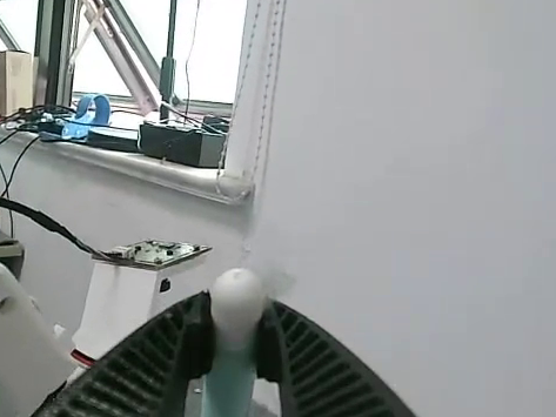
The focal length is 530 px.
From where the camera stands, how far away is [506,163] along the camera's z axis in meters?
0.454

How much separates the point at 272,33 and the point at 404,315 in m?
0.349

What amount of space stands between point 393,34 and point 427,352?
309 mm

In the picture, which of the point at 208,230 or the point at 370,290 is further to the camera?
the point at 208,230

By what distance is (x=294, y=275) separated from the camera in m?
0.614

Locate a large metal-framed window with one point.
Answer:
(118,1)

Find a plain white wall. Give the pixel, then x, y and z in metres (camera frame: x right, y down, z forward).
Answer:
(448, 153), at (0.156, -0.051, 0.488)

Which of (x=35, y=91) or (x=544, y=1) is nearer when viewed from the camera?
(x=544, y=1)

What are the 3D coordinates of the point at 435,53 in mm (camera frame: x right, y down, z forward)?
(146, -144, 493)

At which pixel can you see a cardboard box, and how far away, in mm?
[11, 83], 1166 mm

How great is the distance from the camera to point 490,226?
0.464 metres

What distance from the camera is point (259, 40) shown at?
0.627m

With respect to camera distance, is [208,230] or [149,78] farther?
[149,78]

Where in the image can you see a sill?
(109,165)

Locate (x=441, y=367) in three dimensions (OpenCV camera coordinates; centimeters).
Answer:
(15.1, 14.7, 49.6)

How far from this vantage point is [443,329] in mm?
494

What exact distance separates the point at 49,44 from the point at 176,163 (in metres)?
0.640

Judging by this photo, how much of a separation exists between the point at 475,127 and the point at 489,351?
0.197 metres

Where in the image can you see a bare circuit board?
(158, 255)

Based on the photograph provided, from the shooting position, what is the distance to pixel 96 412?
8.5cm

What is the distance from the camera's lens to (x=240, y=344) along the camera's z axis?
0.124m

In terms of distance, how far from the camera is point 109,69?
1203 millimetres
